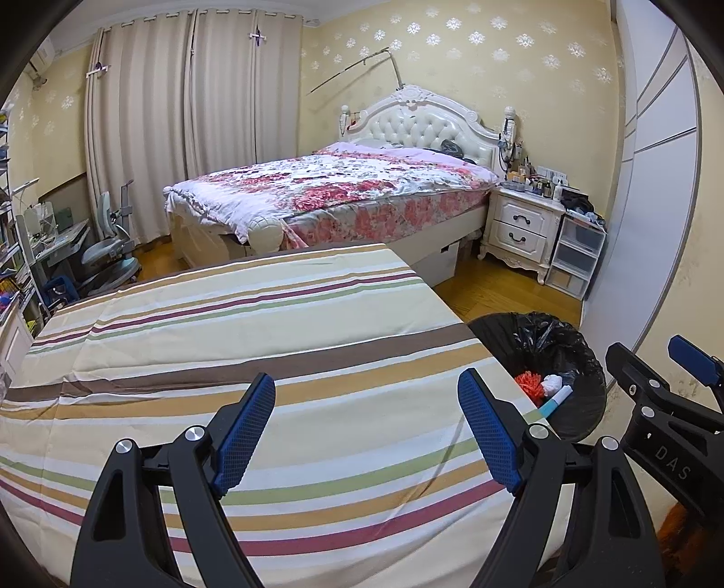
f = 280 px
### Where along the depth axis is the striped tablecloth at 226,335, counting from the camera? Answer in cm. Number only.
29.4

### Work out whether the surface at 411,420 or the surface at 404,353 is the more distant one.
surface at 404,353

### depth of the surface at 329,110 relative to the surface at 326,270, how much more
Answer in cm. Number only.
229.8

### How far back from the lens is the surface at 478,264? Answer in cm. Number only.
184.7

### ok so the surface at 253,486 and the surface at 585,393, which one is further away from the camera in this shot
surface at 585,393

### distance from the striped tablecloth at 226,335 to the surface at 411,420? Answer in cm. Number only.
22.4

